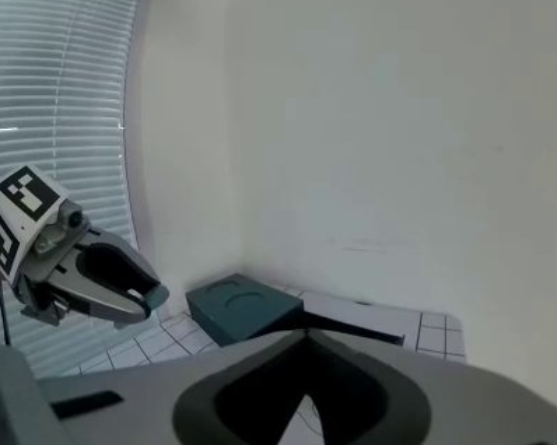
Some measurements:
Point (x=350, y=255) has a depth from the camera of 453 millimetres.
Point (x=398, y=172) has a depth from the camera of 362 millimetres.
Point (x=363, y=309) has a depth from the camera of 421 millimetres.
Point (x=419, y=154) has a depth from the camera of 331 millimetres.
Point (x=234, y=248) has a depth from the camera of 654 millimetres.
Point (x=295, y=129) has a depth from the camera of 484 millimetres.
